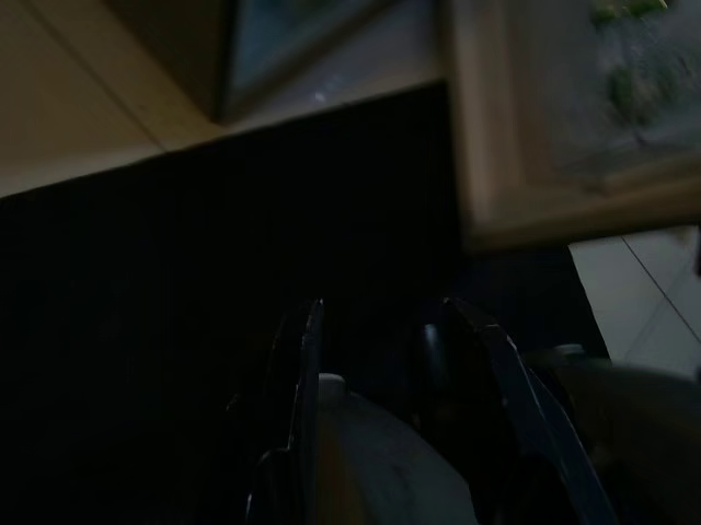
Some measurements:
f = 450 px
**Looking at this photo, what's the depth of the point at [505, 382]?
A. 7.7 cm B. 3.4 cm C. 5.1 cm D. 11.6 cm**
A

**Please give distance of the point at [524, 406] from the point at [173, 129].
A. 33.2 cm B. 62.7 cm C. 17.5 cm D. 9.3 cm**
B

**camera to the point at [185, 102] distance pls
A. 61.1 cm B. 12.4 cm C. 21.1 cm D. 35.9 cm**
A

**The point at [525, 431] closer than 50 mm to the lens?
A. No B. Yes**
A

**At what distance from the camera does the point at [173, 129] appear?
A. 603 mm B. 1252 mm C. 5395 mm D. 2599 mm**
A

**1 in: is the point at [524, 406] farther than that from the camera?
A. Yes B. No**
A

